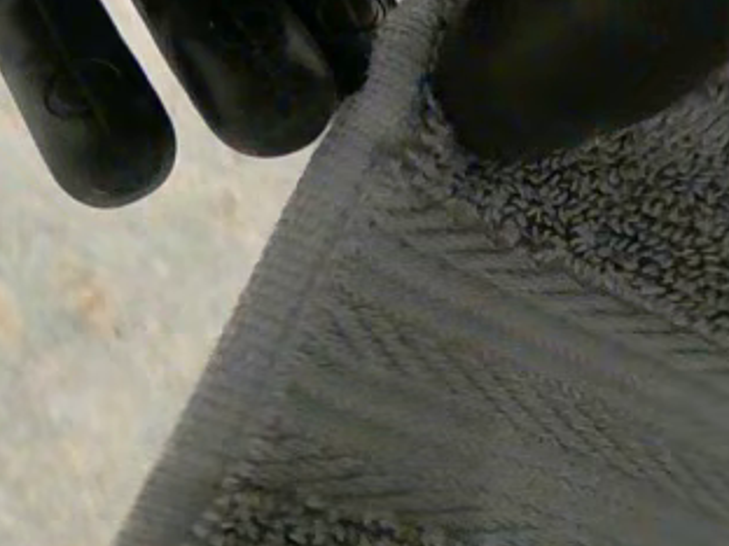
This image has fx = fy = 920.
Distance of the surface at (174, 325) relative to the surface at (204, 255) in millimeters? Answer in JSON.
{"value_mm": 52}
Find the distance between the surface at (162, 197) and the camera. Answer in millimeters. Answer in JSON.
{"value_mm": 642}
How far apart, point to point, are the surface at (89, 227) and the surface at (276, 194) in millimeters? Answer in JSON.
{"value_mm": 131}
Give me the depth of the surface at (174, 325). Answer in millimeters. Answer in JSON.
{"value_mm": 636}
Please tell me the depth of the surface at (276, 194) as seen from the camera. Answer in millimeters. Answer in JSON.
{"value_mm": 656}
